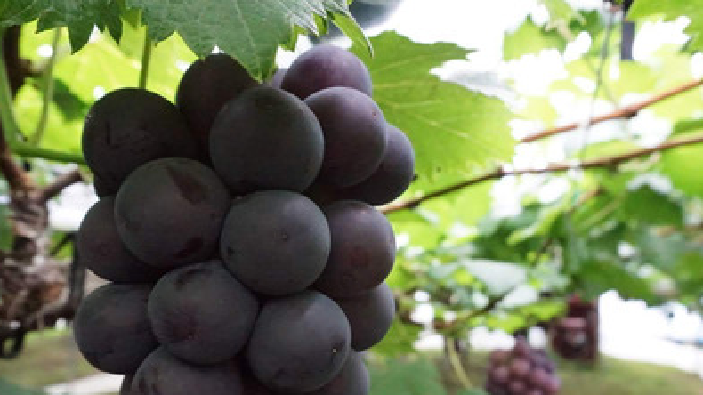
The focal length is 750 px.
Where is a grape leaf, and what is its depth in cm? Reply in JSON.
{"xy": [436, 109], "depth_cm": 27.7}
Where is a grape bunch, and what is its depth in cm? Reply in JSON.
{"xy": [241, 253], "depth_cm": 18.6}
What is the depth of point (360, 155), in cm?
19.9
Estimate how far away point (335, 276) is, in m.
0.200
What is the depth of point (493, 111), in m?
0.286
